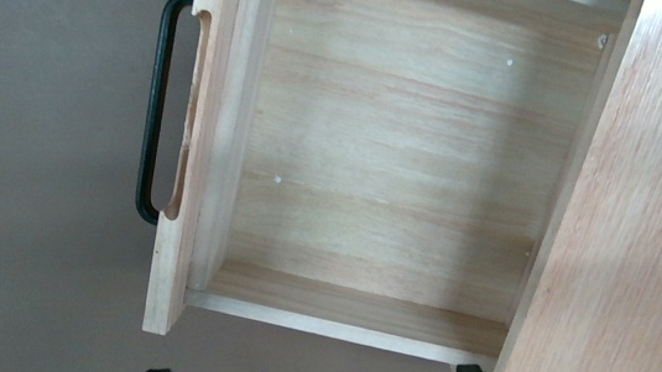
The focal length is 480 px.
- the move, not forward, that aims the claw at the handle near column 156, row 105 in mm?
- 123 millimeters left, then 88 millimeters up
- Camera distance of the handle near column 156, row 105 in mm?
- 341 millimeters
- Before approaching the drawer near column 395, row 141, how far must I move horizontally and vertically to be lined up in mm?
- 53 millimeters right, then 59 millimeters up
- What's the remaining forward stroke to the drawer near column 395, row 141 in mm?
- 250 millimeters
